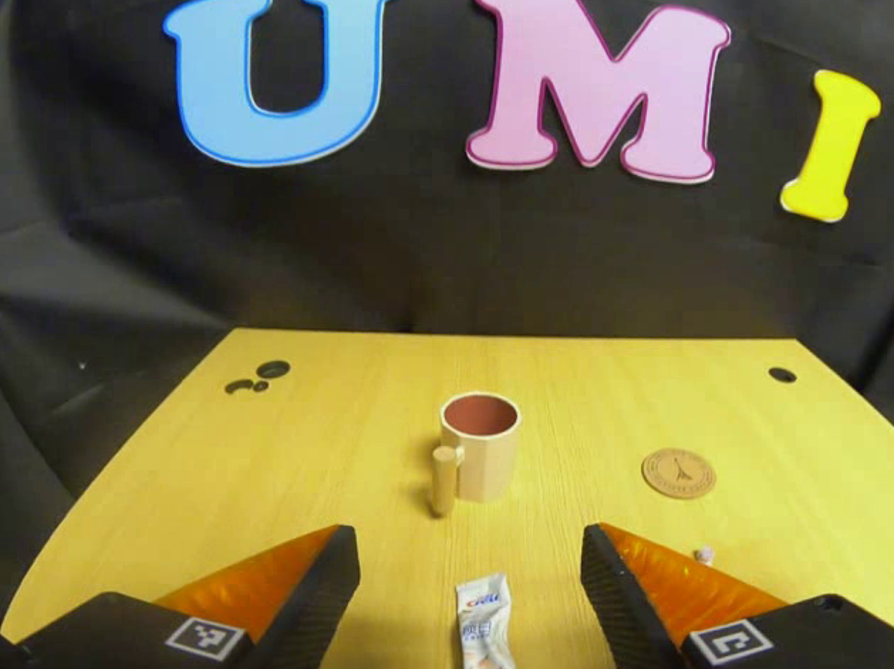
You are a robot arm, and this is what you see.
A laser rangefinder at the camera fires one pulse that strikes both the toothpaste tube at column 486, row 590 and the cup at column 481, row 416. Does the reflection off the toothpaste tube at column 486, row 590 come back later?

No

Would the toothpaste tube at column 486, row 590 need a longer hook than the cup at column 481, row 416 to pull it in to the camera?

No

